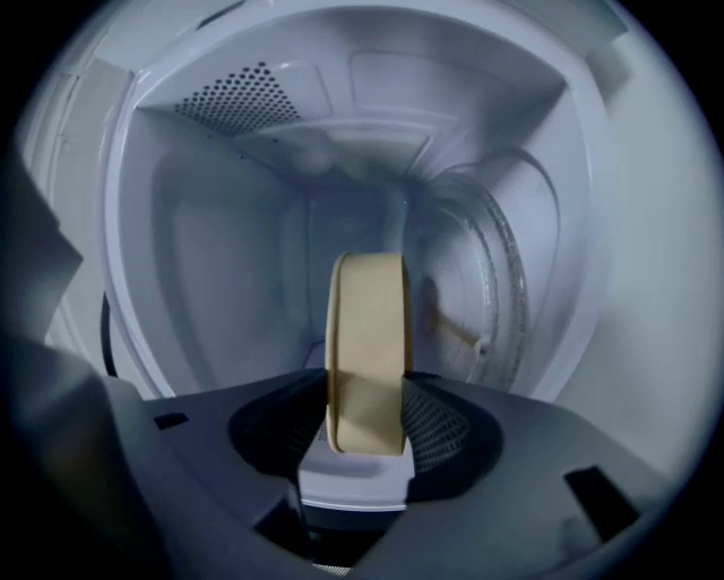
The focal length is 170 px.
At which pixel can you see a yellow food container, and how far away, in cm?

column 367, row 352, 10 centimetres

